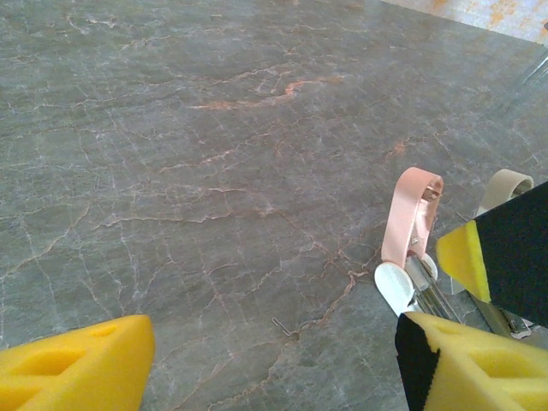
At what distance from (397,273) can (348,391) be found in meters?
0.069

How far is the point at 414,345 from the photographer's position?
0.081m

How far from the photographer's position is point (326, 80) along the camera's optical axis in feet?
1.112

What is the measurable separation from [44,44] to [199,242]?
197 millimetres

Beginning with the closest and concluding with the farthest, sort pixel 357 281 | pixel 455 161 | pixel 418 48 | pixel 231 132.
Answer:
pixel 357 281 → pixel 231 132 → pixel 455 161 → pixel 418 48

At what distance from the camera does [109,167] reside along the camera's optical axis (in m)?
0.202

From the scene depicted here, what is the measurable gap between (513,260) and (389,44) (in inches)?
15.92

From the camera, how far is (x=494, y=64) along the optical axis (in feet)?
1.729

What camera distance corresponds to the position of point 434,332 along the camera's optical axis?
7.5cm

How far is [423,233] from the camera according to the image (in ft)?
0.636

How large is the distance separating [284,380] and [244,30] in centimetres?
32.8

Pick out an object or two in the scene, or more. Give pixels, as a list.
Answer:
- tiny bent wire (282, 325)

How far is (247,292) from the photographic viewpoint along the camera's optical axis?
18.2 cm

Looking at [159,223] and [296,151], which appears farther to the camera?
[296,151]

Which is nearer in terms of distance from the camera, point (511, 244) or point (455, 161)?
point (511, 244)

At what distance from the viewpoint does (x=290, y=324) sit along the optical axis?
0.587ft

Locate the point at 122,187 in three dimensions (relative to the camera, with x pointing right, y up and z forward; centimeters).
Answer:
(-8.7, 1.1, 19.7)

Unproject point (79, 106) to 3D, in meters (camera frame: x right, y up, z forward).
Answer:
(-0.127, 0.066, 0.222)
